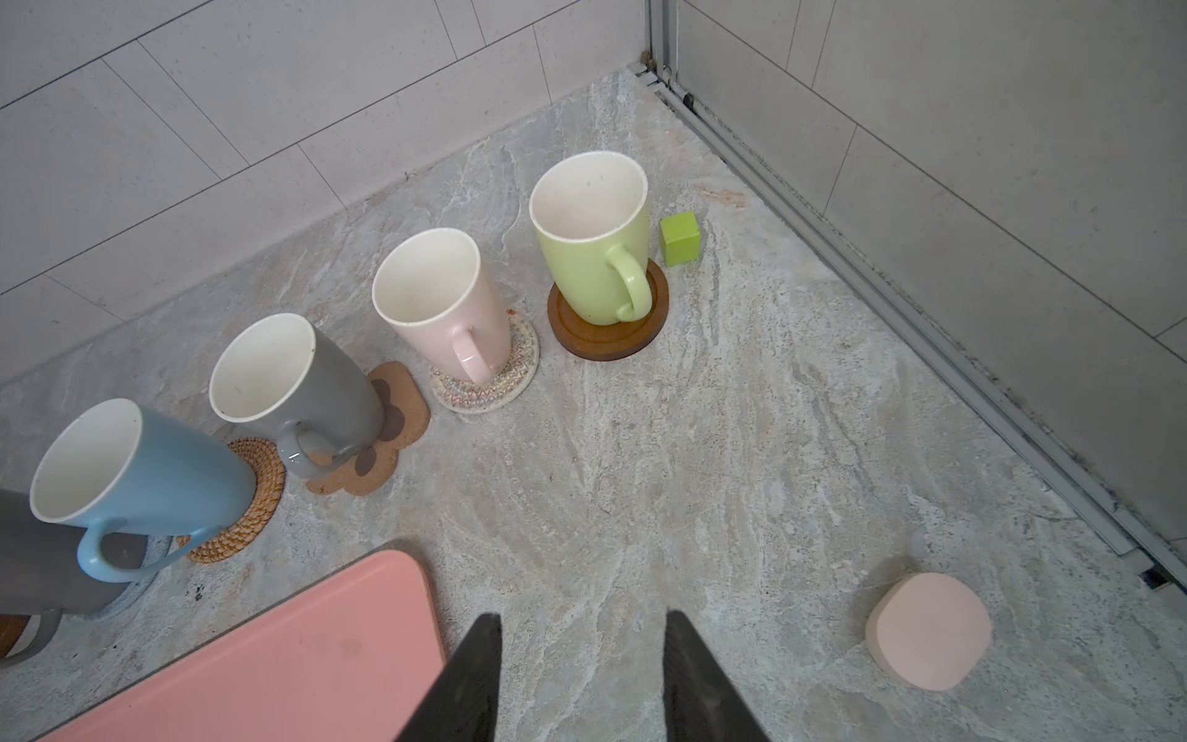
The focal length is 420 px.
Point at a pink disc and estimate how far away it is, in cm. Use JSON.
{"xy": [928, 633], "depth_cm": 22.0}
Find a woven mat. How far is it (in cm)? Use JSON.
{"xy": [508, 378], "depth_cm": 36.3}
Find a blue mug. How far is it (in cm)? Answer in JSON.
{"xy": [148, 474], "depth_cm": 28.5}
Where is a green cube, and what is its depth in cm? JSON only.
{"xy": [678, 238], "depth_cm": 35.9}
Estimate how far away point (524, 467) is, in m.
0.333
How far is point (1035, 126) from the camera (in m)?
0.251
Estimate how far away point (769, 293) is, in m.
0.352
